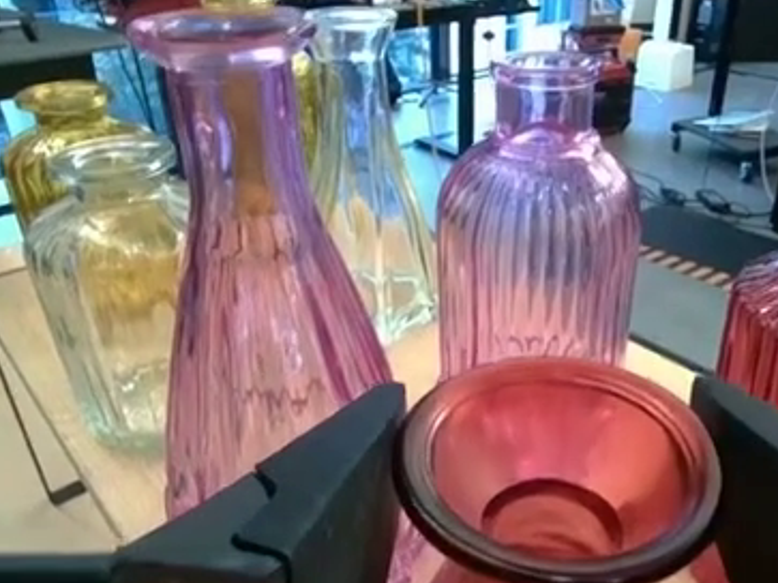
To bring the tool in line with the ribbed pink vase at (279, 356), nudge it left.
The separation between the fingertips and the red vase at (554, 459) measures 1.0 centimeters.
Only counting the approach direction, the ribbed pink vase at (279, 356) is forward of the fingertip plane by 4.0 centimeters.
